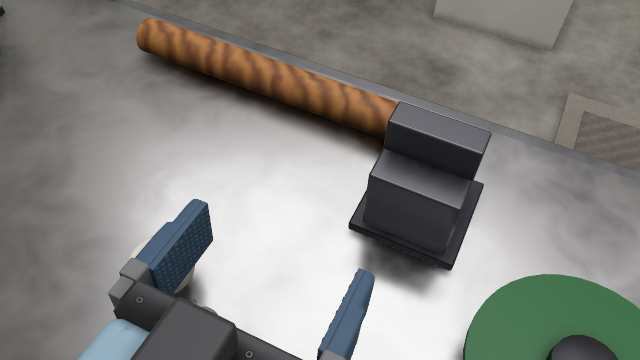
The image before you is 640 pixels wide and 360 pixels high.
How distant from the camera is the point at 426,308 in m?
0.408

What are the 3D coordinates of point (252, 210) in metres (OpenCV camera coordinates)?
(-0.058, 0.026, 0.460)

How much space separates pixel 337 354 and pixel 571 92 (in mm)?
1837

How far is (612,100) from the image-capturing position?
71.53 inches

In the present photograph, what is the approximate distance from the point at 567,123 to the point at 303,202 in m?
1.520

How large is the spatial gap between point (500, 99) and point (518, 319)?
5.146 feet

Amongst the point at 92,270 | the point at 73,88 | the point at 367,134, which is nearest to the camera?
the point at 92,270

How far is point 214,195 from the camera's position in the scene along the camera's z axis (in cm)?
46.8

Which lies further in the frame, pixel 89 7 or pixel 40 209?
pixel 89 7

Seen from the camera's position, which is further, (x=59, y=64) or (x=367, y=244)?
(x=59, y=64)

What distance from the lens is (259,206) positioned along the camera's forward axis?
462mm

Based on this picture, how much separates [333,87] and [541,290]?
0.817 feet

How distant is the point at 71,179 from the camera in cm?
47.7

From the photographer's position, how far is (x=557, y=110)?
1.786 m

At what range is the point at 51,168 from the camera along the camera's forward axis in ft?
1.589

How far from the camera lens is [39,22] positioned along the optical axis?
60.8 cm

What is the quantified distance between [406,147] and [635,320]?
0.194 meters

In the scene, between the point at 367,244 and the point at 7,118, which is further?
the point at 7,118

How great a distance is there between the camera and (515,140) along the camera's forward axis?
510mm

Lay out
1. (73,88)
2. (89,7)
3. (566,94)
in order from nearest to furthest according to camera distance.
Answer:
(73,88)
(89,7)
(566,94)

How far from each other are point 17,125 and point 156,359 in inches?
15.34

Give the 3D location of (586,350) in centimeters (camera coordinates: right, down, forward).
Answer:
(16.5, 10.6, 33.4)

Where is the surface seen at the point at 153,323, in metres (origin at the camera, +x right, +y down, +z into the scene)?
(-0.078, 0.068, 0.254)
